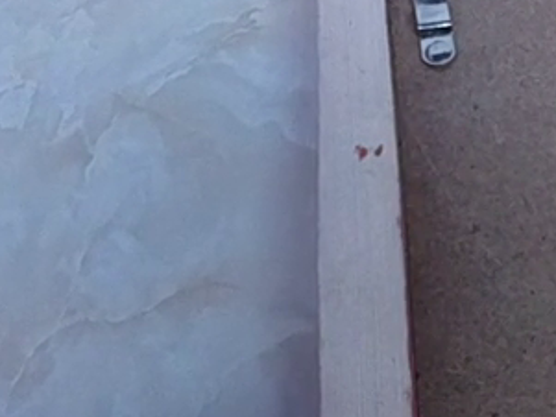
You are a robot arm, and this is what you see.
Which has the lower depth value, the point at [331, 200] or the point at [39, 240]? point at [331, 200]
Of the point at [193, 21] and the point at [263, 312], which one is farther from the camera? point at [193, 21]
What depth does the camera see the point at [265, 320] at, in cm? 13.6
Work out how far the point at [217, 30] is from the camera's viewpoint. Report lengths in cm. 17.6
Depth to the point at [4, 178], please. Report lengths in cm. 17.6
